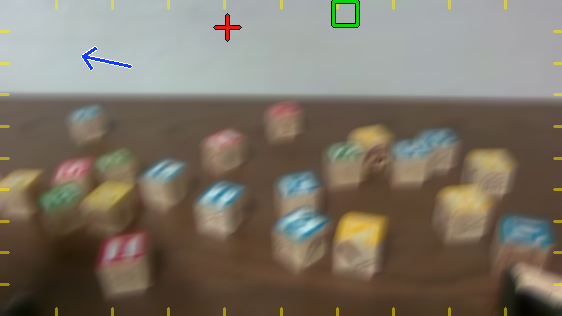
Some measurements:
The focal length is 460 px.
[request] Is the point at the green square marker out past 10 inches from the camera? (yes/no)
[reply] Yes.
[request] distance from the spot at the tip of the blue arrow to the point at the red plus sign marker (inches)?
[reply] 8.5
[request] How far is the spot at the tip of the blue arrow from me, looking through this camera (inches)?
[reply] 25.1
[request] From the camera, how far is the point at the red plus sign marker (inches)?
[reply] 23.5
